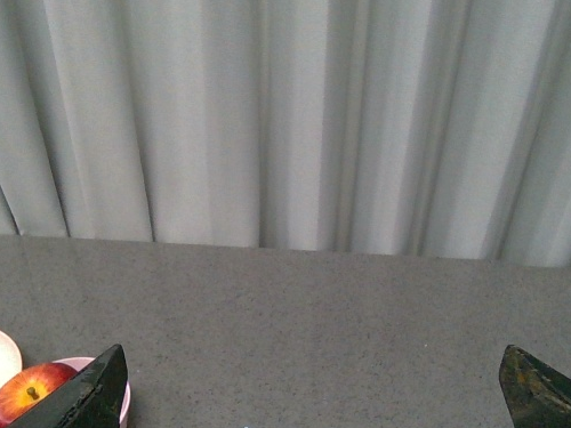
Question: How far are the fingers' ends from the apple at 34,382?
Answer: 30.5 cm

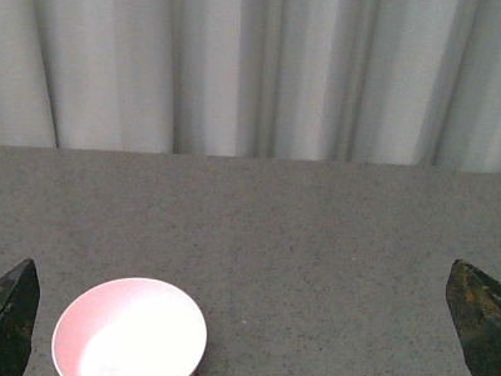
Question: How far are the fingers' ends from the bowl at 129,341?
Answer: 37.7 cm

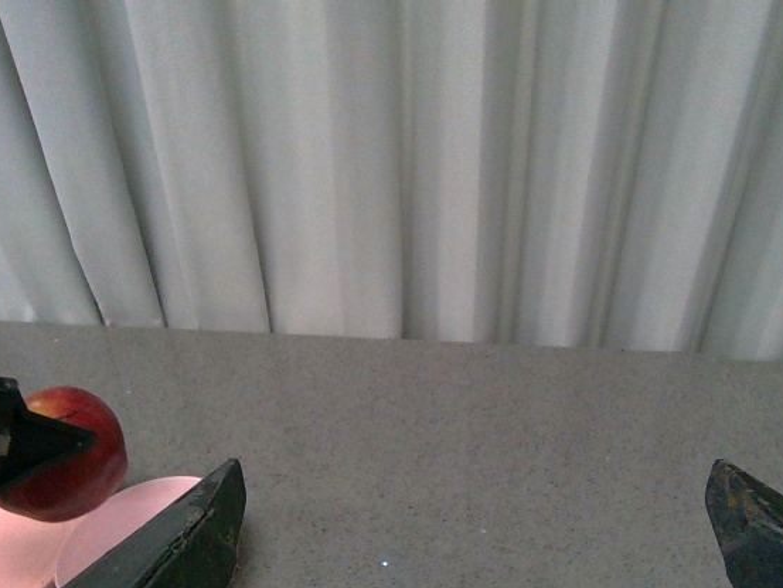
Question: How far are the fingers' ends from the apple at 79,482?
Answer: 32.2 cm

